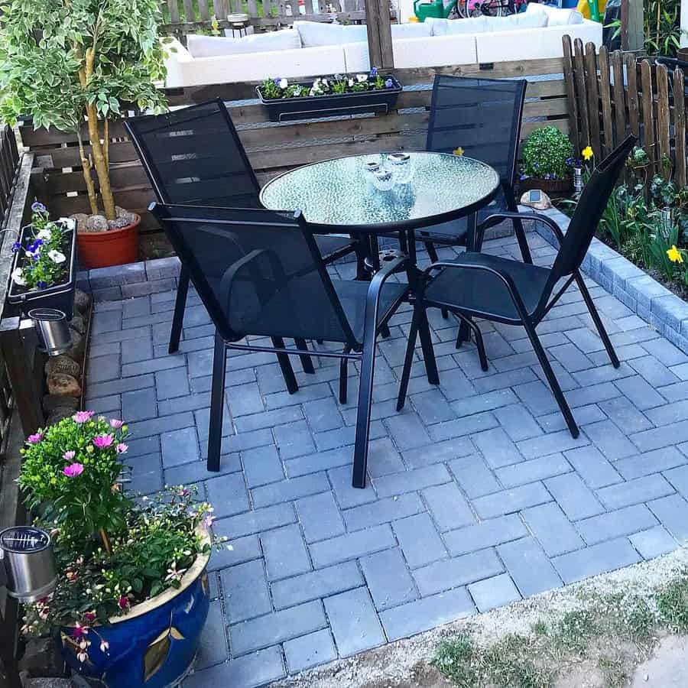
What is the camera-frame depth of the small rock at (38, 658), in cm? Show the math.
Edge pixels: (19, 662), (63, 662)
Physical size parallel to the image plane: about 11.1 cm
Size in pixels = 63 - 19 = 44 px
Focal length: about 720 px
Depth = focal length * physical size / size in pixels = 720 * 11.1 / 44 = 181.6 cm
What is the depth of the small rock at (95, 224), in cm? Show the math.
Edge pixels: (85, 223), (109, 223)
Physical size parallel to the image plane: about 13.1 cm
Size in pixels = 109 - 85 = 24 px
Depth = focal length * physical size / size in pixels = 720 * 13.1 / 24 = 393.0 cm
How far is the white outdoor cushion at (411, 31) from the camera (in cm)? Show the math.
Edge pixels: (391, 32), (430, 29)
Physical size parallel to the image plane: about 34.5 cm
Size in pixels = sqrt((430 - 391)^2 + (32 - 29)^2) = 39 px
Depth = focal length * physical size / size in pixels = 720 * 34.5 / 39 = 636.9 cm
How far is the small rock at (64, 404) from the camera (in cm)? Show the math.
Edge pixels: (44, 405), (79, 406)
Physical size parallel to the image plane: about 14.1 cm
Size in pixels = sqrt((79 - 44)^2 + (406 - 405)^2) = 35 px
Depth = focal length * physical size / size in pixels = 720 * 14.1 / 35 = 290.1 cm
